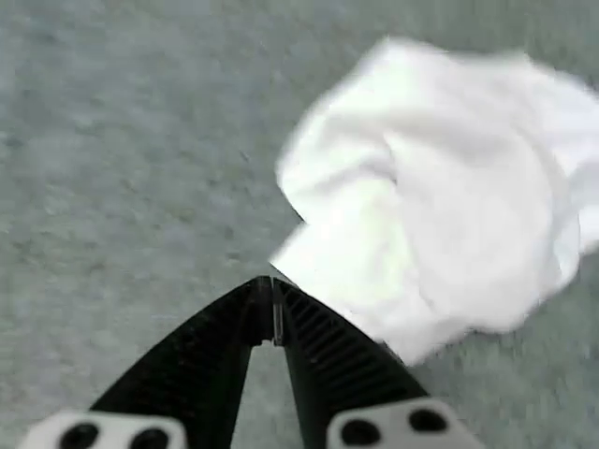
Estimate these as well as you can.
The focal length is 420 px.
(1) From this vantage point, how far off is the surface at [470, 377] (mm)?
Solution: 259 millimeters
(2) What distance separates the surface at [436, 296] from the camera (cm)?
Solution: 25.5 centimeters
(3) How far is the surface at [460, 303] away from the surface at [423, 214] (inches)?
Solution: 2.3 inches
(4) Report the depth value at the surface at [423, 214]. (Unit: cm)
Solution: 25.1 centimeters
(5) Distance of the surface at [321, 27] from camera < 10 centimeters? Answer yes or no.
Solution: no
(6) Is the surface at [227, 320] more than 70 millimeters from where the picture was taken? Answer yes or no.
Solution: yes
